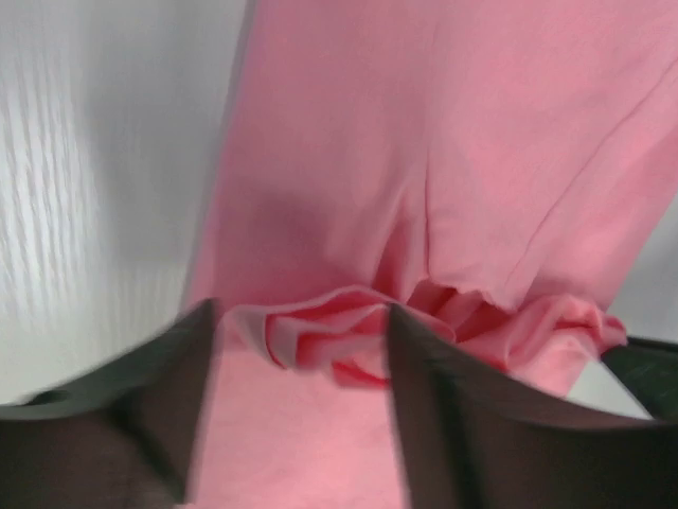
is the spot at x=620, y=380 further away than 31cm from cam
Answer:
No
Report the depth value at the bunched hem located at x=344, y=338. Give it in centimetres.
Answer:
About 16.9cm
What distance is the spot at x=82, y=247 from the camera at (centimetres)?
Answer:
About 14.6cm
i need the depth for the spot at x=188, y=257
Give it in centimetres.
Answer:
About 16.1cm
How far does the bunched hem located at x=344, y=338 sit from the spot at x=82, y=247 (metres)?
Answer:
About 0.097m
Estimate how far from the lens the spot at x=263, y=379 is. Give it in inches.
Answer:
About 7.3in
